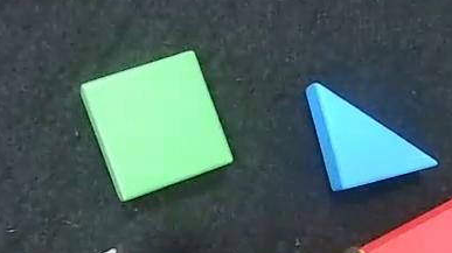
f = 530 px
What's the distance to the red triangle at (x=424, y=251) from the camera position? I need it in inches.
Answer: About 6.4 inches
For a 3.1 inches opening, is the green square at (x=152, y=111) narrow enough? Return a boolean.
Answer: True
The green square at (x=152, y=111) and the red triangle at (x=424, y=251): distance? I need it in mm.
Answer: About 94 millimeters
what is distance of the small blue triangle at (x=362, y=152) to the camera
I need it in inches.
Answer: About 6.4 inches
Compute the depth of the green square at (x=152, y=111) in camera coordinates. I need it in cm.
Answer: About 15.2 centimeters
